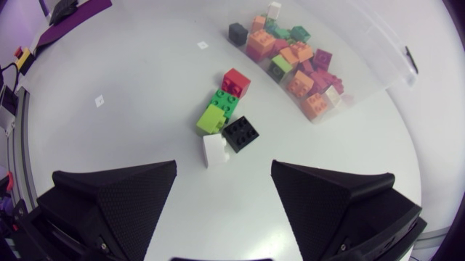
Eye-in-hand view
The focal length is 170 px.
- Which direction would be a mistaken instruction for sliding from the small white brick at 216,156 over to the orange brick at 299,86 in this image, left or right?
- Left.
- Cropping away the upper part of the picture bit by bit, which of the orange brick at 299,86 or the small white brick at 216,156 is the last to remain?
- The small white brick.
